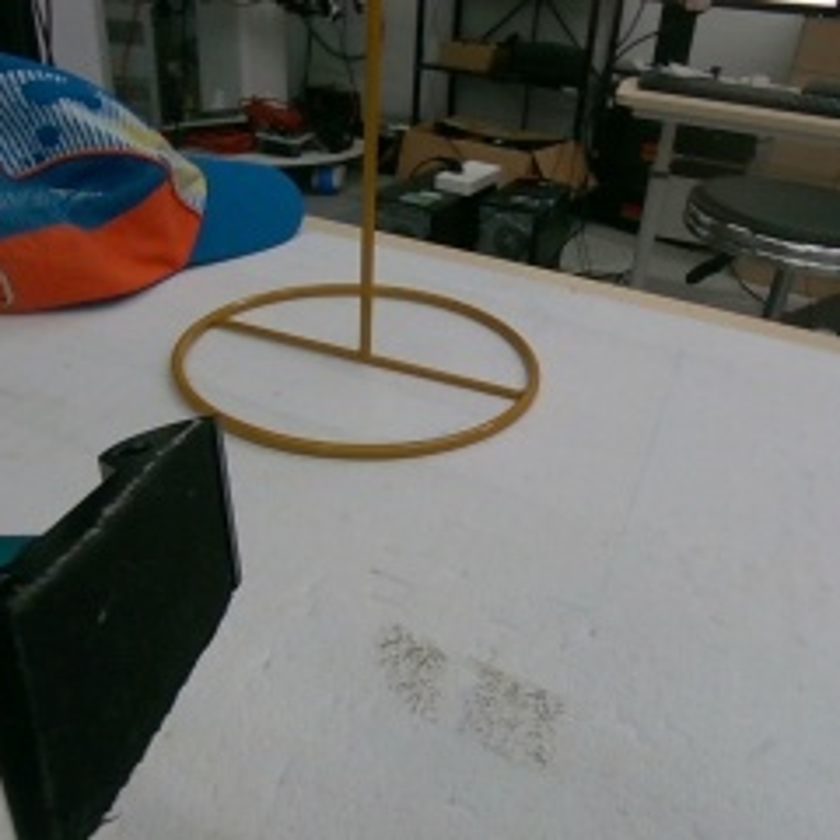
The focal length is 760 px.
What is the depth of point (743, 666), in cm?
20.8
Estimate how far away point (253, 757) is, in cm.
16.9
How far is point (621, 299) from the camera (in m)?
0.451
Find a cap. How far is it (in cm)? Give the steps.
Position in the image: (5, 197)
Edges: (38, 64), (38, 309)
Apparent size = 309 - 64 = 245 px
Real size ~ 12.0 cm
Distance from the camera = focal length * real size / apparent size = 760 * 12.0 / 245 = 37.2 cm
